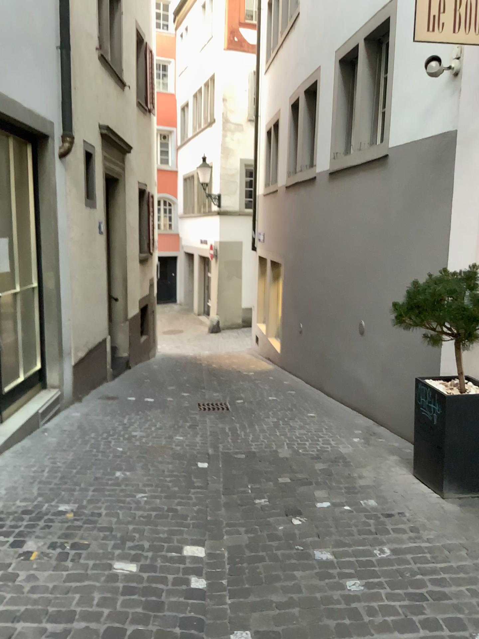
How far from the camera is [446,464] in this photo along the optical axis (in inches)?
136

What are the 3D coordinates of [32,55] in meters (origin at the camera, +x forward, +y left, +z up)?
(4.66, 1.79, 2.24)

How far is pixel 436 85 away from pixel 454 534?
10.4 feet

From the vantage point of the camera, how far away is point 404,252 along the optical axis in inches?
185

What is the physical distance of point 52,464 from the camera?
3.85 m

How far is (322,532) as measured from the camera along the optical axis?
2.95m

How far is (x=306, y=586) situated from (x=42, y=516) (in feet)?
5.03

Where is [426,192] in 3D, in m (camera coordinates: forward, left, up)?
(4.39, -1.54, 0.99)

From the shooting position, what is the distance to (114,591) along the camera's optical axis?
2318 mm

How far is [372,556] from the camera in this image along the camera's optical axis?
8.79ft

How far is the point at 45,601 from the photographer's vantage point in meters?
2.21

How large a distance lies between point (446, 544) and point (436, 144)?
2.97 metres

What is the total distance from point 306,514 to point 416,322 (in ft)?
4.66

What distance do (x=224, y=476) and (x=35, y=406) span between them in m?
2.17

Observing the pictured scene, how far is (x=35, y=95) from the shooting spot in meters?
4.73

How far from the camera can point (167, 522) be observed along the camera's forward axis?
3.03 metres

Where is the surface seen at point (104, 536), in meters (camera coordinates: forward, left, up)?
(2.80, 0.70, -1.17)

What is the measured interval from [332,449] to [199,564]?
212 centimetres
